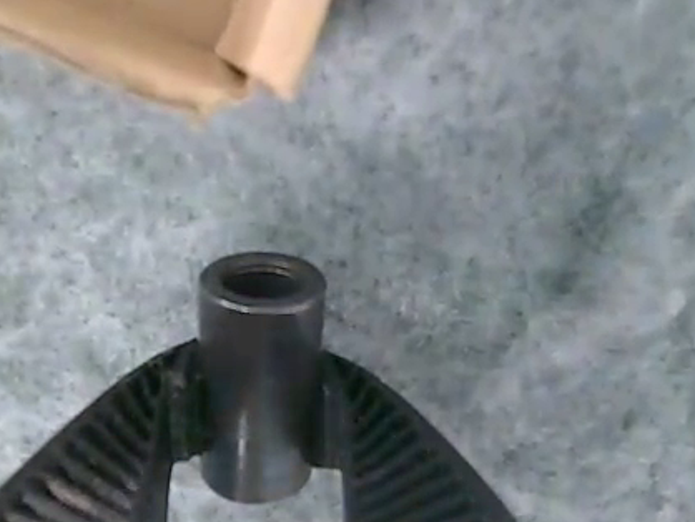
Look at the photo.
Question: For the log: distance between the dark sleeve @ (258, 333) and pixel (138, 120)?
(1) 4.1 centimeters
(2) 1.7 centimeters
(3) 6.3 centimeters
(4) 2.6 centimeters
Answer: (1)

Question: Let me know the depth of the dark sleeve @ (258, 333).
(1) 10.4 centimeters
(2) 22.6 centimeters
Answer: (1)

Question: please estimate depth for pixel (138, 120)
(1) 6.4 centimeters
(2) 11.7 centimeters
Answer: (2)

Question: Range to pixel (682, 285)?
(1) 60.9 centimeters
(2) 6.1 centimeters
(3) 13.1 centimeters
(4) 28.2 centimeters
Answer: (3)

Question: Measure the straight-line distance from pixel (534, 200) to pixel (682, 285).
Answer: 3.0 centimeters

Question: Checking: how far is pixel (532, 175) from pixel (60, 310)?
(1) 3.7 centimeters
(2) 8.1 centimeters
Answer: (2)

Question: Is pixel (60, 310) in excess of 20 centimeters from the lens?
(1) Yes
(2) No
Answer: (2)

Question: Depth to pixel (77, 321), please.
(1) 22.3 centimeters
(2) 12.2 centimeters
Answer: (2)

